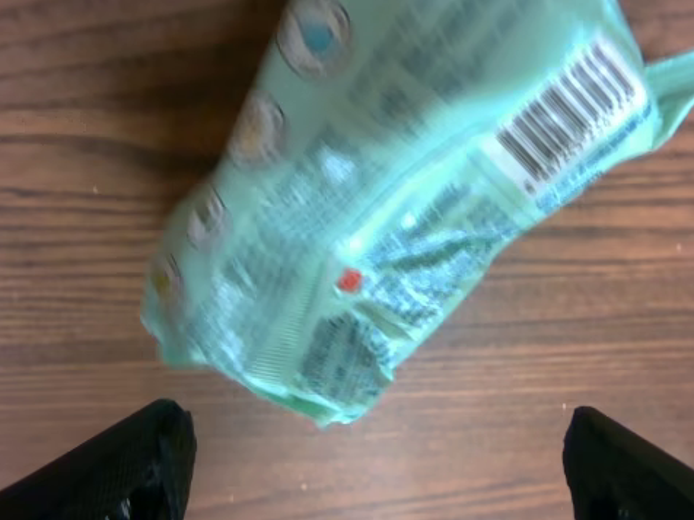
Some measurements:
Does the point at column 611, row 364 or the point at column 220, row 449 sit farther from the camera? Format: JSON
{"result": "point at column 220, row 449"}

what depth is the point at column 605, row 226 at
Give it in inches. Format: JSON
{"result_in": 5.1}

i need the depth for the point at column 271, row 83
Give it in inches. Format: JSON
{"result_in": 3.2}

